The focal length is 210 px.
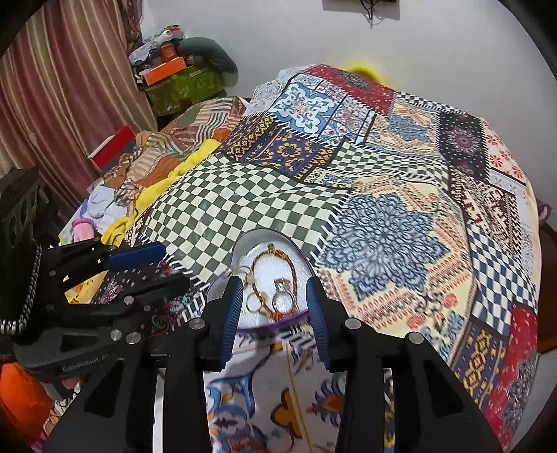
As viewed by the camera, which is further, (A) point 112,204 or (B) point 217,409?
(A) point 112,204

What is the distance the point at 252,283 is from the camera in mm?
190

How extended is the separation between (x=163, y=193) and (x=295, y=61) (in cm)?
125.7

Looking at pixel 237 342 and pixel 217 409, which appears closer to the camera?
pixel 217 409

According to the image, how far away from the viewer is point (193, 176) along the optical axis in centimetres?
31.3

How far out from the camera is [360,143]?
1.221ft

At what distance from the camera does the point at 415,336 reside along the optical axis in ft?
0.201

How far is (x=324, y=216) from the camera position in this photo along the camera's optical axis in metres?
0.229

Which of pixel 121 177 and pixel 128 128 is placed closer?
pixel 121 177

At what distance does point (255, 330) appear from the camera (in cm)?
15.4

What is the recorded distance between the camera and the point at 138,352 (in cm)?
5.4

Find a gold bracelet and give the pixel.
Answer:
(290, 270)

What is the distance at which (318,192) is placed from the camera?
0.270 meters

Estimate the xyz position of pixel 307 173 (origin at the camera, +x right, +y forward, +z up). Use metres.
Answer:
(0.056, 0.321, 0.088)

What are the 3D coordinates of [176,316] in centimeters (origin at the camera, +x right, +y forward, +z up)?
(-10.2, 20.1, -9.2)

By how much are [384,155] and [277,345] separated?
35.9 cm

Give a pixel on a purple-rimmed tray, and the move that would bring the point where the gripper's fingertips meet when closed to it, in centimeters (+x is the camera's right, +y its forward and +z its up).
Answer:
[267, 282], offset (-0.5, 5.8, -0.9)

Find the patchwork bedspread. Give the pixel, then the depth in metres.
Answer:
[400, 216], 0.211 metres

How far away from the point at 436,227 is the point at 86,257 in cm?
33.8

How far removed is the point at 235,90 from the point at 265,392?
5.916 feet
